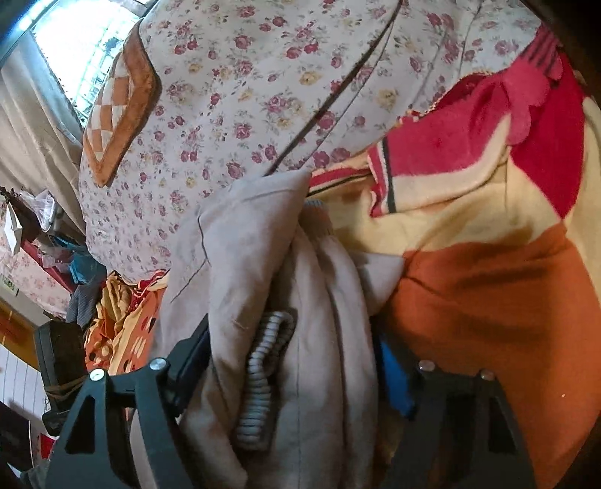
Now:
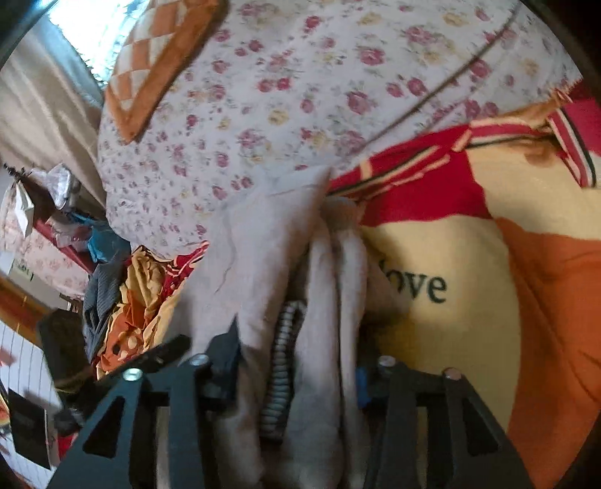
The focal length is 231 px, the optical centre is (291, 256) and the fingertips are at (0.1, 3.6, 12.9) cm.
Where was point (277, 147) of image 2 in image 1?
[191, 204]
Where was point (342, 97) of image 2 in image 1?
[224, 167]
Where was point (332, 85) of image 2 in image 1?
[219, 158]
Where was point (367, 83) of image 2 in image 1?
[239, 154]
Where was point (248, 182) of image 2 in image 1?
[178, 227]
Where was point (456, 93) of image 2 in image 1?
[304, 149]
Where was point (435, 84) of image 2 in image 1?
[284, 147]
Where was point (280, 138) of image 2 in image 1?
[192, 198]
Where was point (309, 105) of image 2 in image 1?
[206, 174]
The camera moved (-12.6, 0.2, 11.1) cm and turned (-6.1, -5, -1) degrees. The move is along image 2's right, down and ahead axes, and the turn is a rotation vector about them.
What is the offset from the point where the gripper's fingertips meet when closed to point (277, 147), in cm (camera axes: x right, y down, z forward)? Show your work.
Match in image 1: (191, 204)
Lens distortion: too large to triangulate
Estimated depth ≈ 27.3 cm
Right of the camera ≈ -1.8 cm
Down from the camera ≈ -14.0 cm
Offset = (right, down, depth) - fingertips = (-1.8, -14.0, 27.3) - (0.1, 3.6, 12.9) = (-1.9, -17.6, 14.4) cm
Between the fingers? no
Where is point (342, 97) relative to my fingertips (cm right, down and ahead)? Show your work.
Match in image 1: (224, 167)
Lens distortion: too large to triangulate
Estimated depth ≈ 20.4 cm
Right of the camera ≈ 5.6 cm
Down from the camera ≈ -17.4 cm
Offset = (right, down, depth) - fingertips = (5.6, -17.4, 20.4) - (0.1, 3.6, 12.9) = (5.5, -21.0, 7.5) cm
Between the fingers? no
